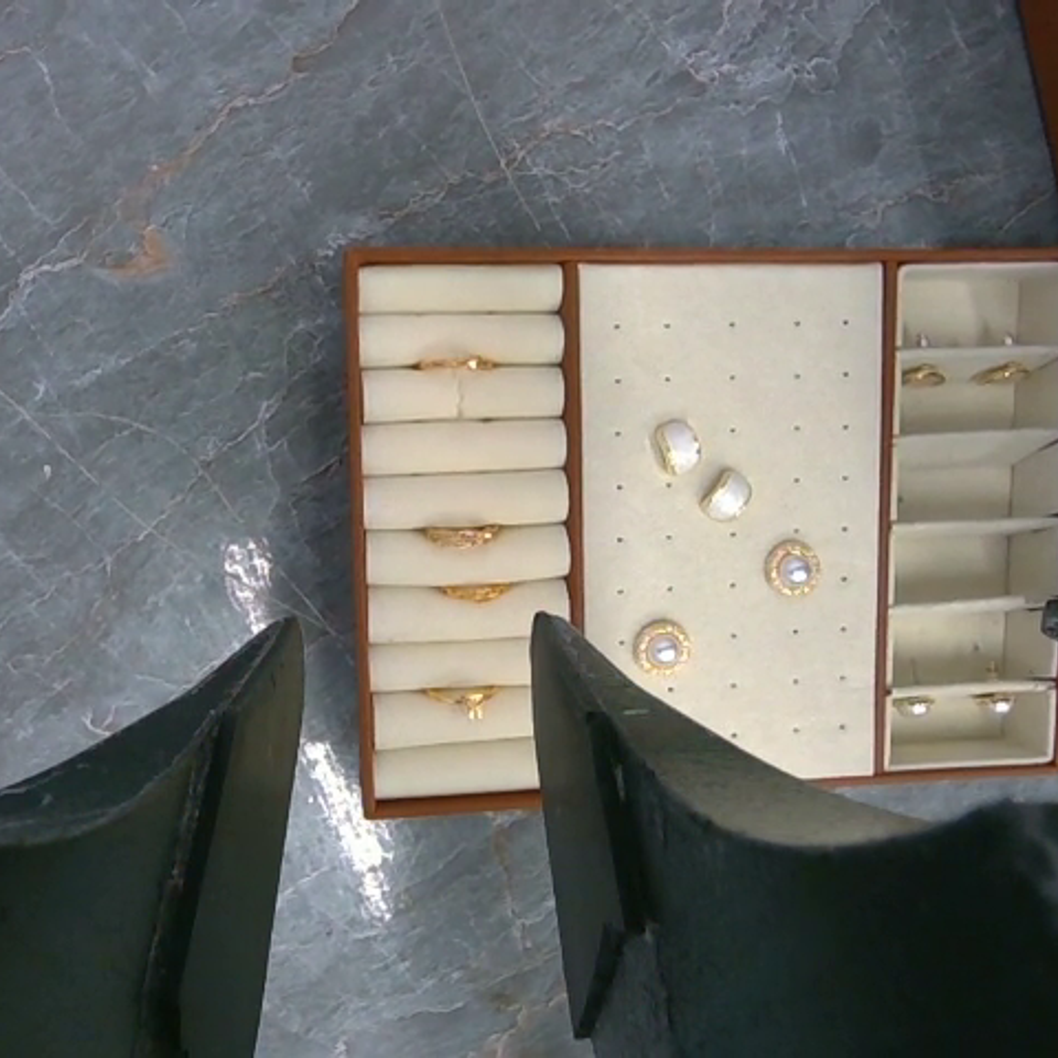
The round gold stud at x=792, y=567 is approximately 1.6 centimeters in width.
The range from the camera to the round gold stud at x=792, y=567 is 24.4 centimeters.
